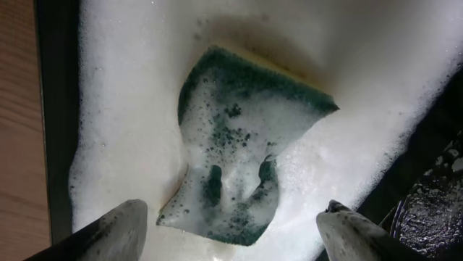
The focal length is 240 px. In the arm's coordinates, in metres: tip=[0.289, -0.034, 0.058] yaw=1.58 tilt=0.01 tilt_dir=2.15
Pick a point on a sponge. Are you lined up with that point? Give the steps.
Sponge: at (244, 125)
Where the gripper would land: (230, 159)
Offset right in the image ≈ 0.008 m
Offset up in the image ≈ 0.021 m
Image right, in the arm's axes = (cos(yaw), sin(yaw)) = (cos(1.58), sin(1.58)) = (-0.009, 1.000)
Image up, in the arm's axes = (-sin(yaw), cos(yaw)) = (-1.000, -0.009)
Move = offset right · image right + offset up · image up = 0.008 · (-0.009, 1.000) + 0.021 · (-1.000, -0.009) = (-0.021, 0.008) m
New position = tip + move = (0.289, -0.034) + (-0.021, 0.008) = (0.268, -0.026) m
Length of the move = √((-0.021)² + 0.008²) = 0.022 m
Lined up (within 0.02 m)? 0.022 ≥ 0.02, so no
